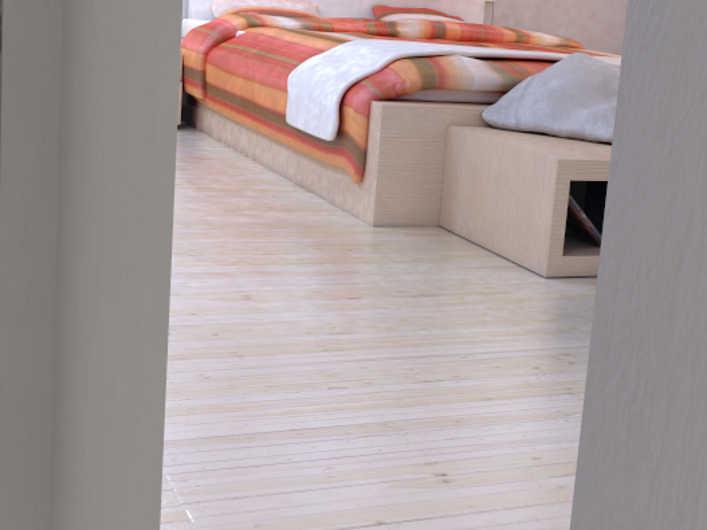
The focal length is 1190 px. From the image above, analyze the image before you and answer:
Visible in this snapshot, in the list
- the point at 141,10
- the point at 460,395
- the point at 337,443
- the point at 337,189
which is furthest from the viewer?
the point at 337,189

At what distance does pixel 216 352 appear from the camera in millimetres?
2215

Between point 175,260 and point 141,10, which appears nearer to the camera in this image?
point 141,10

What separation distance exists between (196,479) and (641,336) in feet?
3.01

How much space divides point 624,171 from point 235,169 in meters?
3.51

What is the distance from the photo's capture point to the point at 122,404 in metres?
0.88

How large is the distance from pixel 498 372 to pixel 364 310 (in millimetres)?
452

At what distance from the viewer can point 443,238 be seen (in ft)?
11.1

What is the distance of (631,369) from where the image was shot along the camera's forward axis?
89cm

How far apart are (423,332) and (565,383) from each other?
1.22 ft

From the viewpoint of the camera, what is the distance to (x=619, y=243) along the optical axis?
0.90 m

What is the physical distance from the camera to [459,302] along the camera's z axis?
8.80 feet

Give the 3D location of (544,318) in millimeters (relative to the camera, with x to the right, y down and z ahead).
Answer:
(418, 118, 2593)

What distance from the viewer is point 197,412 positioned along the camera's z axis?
1.91m

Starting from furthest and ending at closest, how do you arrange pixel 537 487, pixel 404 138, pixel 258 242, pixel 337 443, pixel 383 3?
pixel 383 3, pixel 404 138, pixel 258 242, pixel 337 443, pixel 537 487

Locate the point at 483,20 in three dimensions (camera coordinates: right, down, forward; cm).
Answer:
(75, -140, 676)

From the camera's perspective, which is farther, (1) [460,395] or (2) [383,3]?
(2) [383,3]

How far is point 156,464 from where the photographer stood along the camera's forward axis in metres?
0.82

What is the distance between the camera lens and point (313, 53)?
4.15 m

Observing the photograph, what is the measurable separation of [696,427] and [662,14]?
30cm

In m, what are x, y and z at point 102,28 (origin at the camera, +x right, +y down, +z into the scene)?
(-0.19, -0.18, 0.94)

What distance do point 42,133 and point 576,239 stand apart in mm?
2240

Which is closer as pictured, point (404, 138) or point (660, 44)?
point (660, 44)
